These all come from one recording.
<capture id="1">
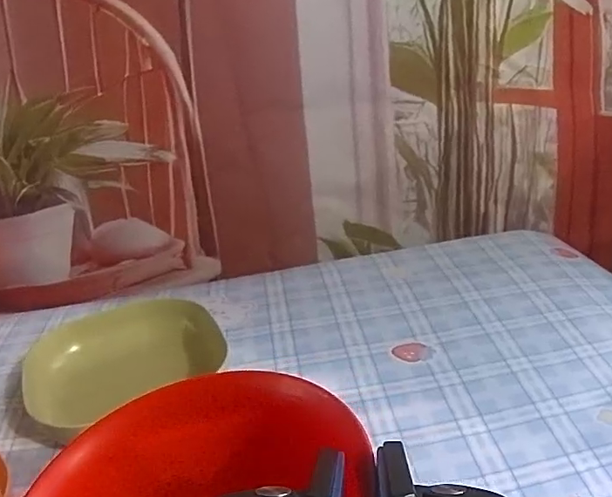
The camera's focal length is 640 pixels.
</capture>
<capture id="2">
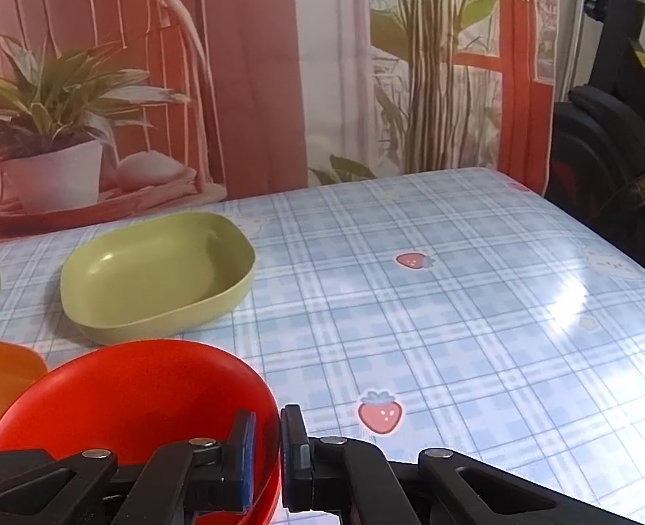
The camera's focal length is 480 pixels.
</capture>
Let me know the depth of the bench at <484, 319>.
approx. 12.9 inches

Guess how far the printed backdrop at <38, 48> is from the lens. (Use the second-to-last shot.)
approx. 23.8 inches

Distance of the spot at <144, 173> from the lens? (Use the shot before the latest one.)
approx. 26.9 inches

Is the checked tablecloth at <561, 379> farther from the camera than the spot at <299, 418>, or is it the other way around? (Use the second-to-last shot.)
the checked tablecloth at <561, 379>

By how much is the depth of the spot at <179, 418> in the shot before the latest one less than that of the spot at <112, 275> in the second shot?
7.3 inches

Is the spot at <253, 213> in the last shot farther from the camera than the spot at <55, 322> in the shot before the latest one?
no

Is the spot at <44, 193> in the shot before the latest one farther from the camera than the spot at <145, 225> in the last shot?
yes

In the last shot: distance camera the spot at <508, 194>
approx. 19.8 inches

